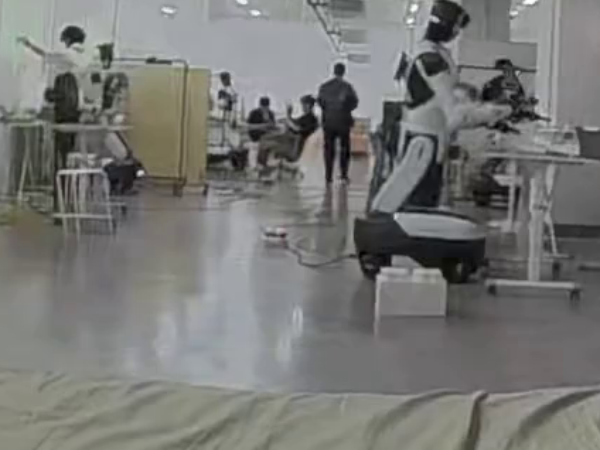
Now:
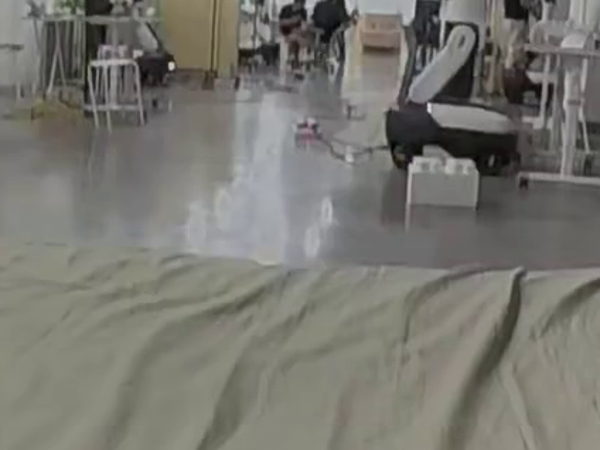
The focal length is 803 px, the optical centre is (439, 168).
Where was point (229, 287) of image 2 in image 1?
[197, 416]
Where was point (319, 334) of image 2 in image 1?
out of view
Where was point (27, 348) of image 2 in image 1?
out of view
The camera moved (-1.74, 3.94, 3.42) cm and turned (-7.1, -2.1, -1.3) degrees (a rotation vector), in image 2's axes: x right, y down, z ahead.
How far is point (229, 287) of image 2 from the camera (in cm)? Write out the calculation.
In image 1: (197, 416)
Lens distortion: too large to triangulate
Depth ≈ 94.3 cm
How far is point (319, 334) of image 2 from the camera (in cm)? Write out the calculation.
In image 1: out of view, so can't triangulate
Depth ≈ 82.2 cm
